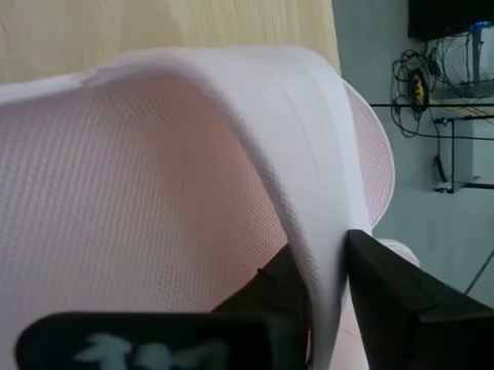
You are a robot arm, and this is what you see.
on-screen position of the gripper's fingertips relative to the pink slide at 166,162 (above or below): below
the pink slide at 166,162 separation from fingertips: 6.5 centimetres
